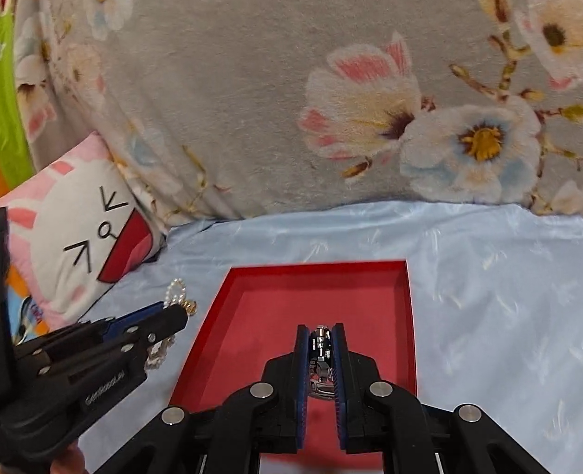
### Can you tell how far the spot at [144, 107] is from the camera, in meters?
0.439

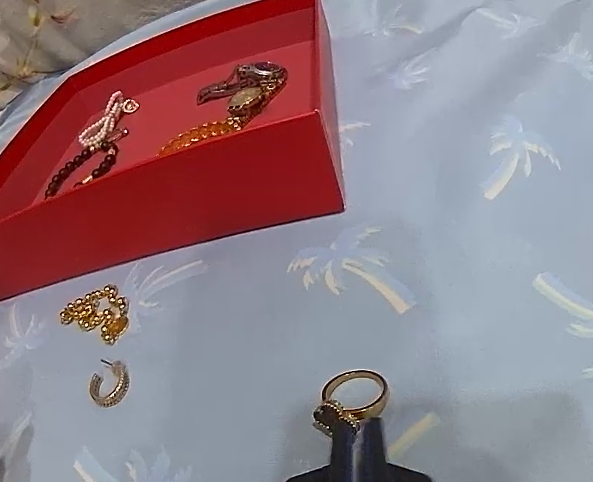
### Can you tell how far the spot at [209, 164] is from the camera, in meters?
0.183

